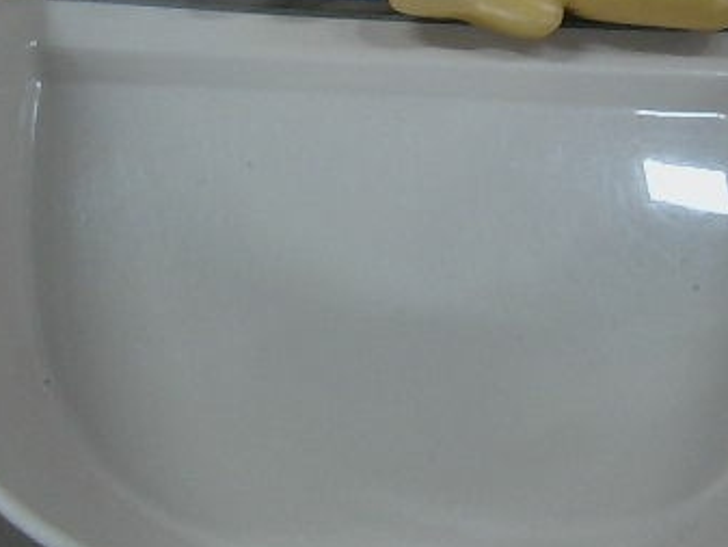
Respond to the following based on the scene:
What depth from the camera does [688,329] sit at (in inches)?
9.86

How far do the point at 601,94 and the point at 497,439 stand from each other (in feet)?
0.326

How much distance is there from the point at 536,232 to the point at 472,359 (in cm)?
3.8

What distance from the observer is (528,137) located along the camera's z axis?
269 millimetres

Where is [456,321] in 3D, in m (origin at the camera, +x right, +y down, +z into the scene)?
(0.023, 0.012, 0.252)

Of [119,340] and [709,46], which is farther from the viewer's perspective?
[709,46]

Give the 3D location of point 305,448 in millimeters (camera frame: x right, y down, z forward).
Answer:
(-14, 41, 242)

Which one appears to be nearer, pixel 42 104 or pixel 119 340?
pixel 119 340

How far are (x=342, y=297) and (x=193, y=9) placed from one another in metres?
0.098

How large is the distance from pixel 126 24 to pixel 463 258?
114mm

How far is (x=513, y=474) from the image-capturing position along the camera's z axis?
0.239 metres

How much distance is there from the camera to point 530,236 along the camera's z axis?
0.259m

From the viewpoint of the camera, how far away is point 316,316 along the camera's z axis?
0.830 ft

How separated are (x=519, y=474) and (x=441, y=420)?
22mm

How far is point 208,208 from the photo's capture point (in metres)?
0.263

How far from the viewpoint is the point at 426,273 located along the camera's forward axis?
10.09 inches

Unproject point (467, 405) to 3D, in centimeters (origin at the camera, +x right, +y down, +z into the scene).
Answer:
(2.5, 3.2, 24.5)

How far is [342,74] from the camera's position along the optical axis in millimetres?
274

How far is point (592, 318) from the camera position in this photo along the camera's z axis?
252mm

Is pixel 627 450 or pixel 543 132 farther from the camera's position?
pixel 543 132

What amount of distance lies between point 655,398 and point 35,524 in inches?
5.68
